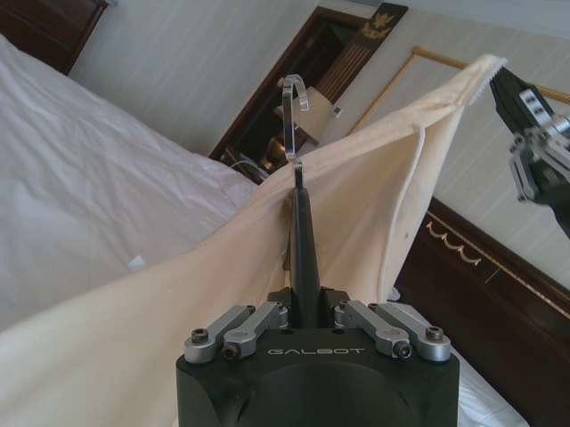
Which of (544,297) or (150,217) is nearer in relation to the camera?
(150,217)

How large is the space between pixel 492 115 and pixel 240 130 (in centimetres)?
249.5

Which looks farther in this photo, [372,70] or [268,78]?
[268,78]

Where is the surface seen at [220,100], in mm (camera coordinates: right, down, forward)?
(-698, -1246, 3688)

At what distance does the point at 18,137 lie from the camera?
78.0 cm

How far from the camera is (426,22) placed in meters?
2.58

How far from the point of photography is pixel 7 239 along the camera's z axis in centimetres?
52.7

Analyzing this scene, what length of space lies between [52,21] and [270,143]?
5.549 feet

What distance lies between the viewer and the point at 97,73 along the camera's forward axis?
119.96 inches

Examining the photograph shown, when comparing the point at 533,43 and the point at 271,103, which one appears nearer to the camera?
the point at 533,43

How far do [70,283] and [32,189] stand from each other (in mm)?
236

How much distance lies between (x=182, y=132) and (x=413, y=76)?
234.9 cm

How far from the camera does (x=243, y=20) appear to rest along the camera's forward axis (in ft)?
11.01

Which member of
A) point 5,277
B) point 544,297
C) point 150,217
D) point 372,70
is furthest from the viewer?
point 372,70

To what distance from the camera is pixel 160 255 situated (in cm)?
78.1

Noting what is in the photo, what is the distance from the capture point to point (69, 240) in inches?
24.01

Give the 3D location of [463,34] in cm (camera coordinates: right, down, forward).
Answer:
(118.6, -123.6, 233.3)

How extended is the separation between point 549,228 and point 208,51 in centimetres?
311.3

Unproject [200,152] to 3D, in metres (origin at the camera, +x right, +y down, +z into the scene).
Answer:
(-0.955, -0.730, 3.899)

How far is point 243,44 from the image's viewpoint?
136.64 inches

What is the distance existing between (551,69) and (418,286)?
1.39 m

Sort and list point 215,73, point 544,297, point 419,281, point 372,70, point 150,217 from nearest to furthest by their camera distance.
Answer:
point 150,217 < point 544,297 < point 419,281 < point 372,70 < point 215,73

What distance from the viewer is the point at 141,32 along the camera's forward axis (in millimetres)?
3022
